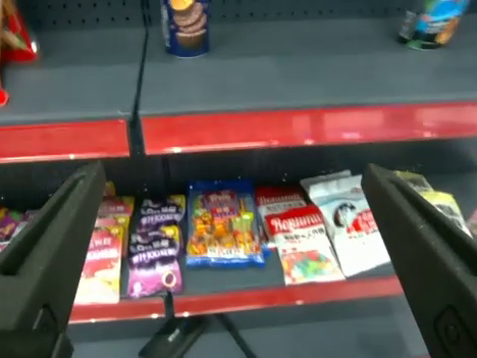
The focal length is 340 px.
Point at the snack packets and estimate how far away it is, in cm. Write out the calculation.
Position in the image: (222, 225)
Opposite edges: (188, 223), (259, 223)
Size in the image = 259 - 188 = 71 px
True size: about 15.3 cm
Distance from the camera = focal length * true size / size in the image = 340 * 15.3 / 71 = 73.3 cm
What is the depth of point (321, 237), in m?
0.692
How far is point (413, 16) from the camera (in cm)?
47.8
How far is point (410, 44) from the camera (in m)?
0.488
